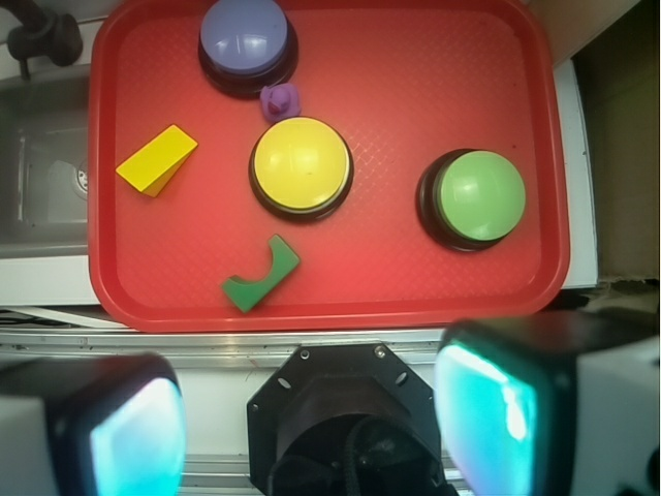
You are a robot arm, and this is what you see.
**Question:** What depth would a depth sensor at the camera report for the surface at (632, 240), in inches?
**Answer:** Approximately 10.9 inches.

**Question:** How far is the surface at (264, 335) from where the picture was taken, in inches?
**Answer:** Approximately 10.9 inches.

**Question:** Which lies at the greater depth: the surface at (422, 275) or the surface at (262, 400)?
**Answer:** The surface at (422, 275).

**Question:** Tell me how far into the scene the surface at (288, 214) sits, measured from the camera. I need it in inches.
**Answer:** Approximately 10.8 inches.

